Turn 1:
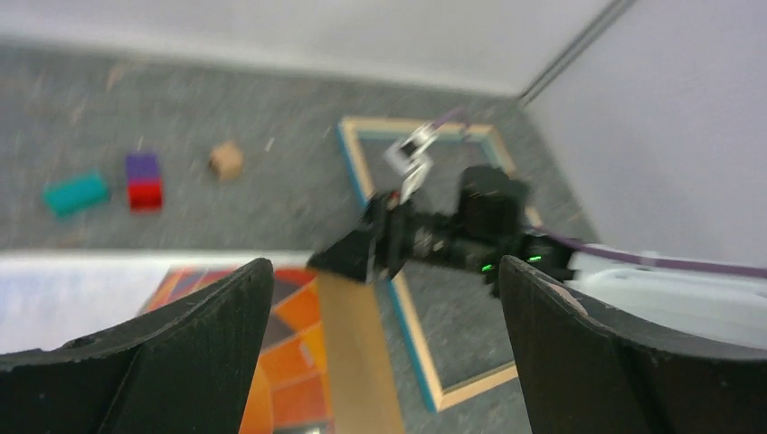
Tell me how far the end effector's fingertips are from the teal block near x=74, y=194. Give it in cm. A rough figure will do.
41 cm
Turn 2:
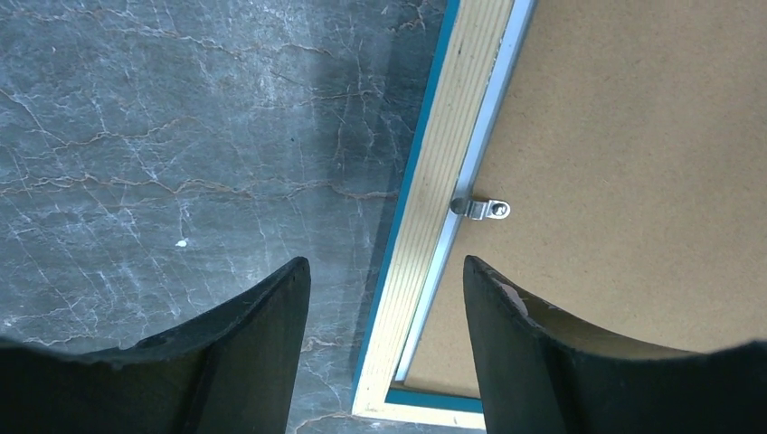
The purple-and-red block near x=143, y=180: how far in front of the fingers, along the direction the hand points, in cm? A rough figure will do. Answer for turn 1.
22 cm
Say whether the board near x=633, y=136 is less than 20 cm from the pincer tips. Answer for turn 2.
yes
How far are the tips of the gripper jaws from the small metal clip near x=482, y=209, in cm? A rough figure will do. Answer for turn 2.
4 cm
